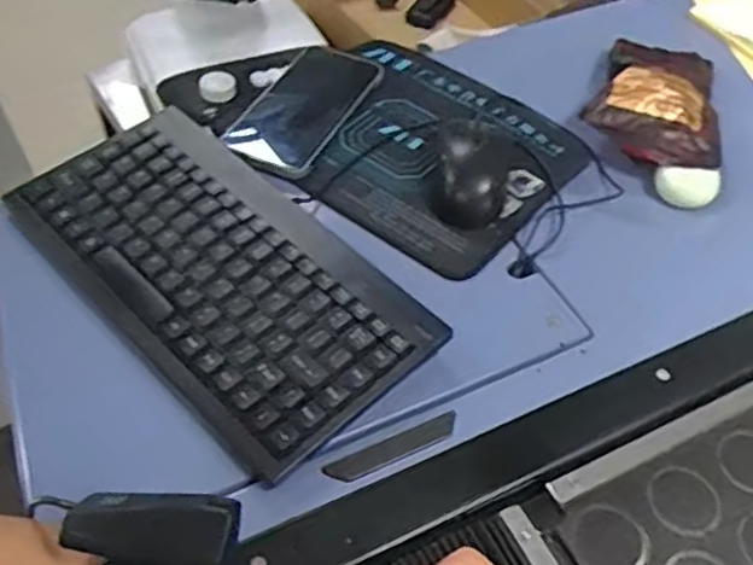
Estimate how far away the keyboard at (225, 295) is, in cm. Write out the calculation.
Edge pixels: (107, 140), (364, 411)
Real size ~ 24.6 cm
Apparent size = sqrt((364 - 107)**2 + (411 - 140)**2) = 373 px
Focal length ~ 780 px
Depth = focal length * real size / apparent size = 780 * 24.6 / 373 = 51.4 cm
